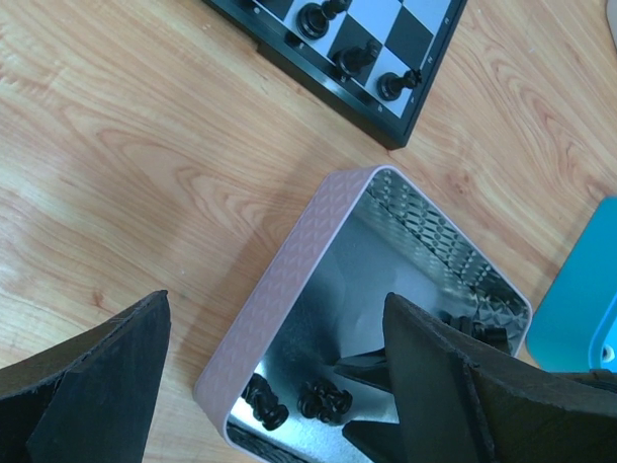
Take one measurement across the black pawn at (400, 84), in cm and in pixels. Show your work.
Real size ≈ 2.6 cm
Opposite edges: (377, 88), (420, 82)
Apparent size = sqrt((420 - 377)^2 + (88 - 82)^2) = 43 px
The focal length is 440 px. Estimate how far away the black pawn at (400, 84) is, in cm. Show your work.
Depth = focal length * real size / apparent size = 440 * 2.6 / 43 = 26.6 cm
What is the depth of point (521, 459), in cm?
6.5
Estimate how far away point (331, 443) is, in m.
0.29
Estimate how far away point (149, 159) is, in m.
0.23
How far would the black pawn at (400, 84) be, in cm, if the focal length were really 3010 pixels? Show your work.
Depth = focal length * real size / apparent size = 3010 * 2.6 / 43 = 182.0 cm
